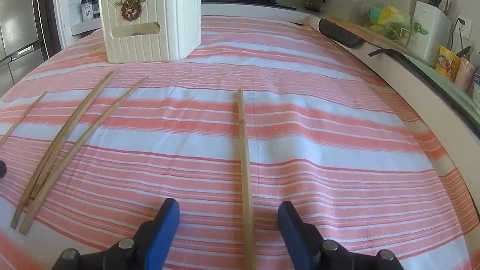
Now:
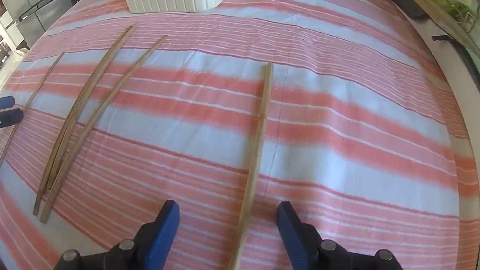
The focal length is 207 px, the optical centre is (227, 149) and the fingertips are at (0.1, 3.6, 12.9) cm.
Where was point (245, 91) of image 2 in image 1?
[223, 110]
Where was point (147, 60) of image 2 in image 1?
[132, 94]
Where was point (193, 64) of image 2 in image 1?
[175, 95]
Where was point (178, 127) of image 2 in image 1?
[170, 137]
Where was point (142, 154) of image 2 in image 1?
[137, 160]
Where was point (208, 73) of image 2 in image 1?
[189, 100]
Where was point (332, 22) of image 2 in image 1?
[283, 60]
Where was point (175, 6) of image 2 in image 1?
[151, 56]
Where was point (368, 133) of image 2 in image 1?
[330, 126]
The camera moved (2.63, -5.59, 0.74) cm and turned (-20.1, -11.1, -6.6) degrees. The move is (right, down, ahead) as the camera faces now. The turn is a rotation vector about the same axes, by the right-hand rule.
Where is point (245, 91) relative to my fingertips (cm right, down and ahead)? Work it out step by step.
In image 1: (223, 110)
Lens distortion: small
Corrected for the turn = (223, 110) rotated by (20.1, 11.1, 6.6) degrees = (276, 26)
Parallax in y = 26 - 91 = -65 px
Pixels from centre = 26 - 149 = -123 px
Depth = (focal length · move down - pixels from centre · move ahead) / parallax = (207 · (-5.59) - (-123) · 0.74) / (-65) = (-1157.13 - (-91.02)) / (-65) = -1066.11 / (-65) = 16.4 cm
Right of the camera = (x - centre x) · depth / focal length = (245 - 227) · 16.4 / 207 = 1.4 cm
Down from the camera = (y - centre y) · depth / focal length = (91 - 149) · 16.4 / 207 = -4.6 cm
From the fingertips = (right, down, depth) - fingertips = (1.4, -4.6, 16.4) - (0.1, 3.6, 12.9) = (1.3, -8.2, 3.5) cm
Would the fingertips close on that exact spot? no
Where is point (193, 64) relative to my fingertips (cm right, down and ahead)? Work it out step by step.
In image 1: (175, 95)
Lens distortion: small
Corrected for the turn = (175, 95) rotated by (20.1, 11.1, 6.6) degrees = (223, 4)
Parallax in y = 4 - 64 = -60 px
Pixels from centre = 4 - 149 = -145 px
Depth = (focal length · move down - pixels from centre · move ahead) / parallax = (207 · (-5.59) - (-145) · 0.74) / (-60) = (-1157.13 - (-107.3)) / (-60) = -1049.83 / (-60) = 17.5 cm
Right of the camera ≈ -3.1 cm
Down from the camera ≈ -7.7 cm
From the fingertips = (right, down, depth) - fingertips = (-3.1, -7.7, 17.5) - (0.1, 3.6, 12.9) = (-3.2, -11.3, 4.6) cm
Would the fingertips close on that exact spot? no
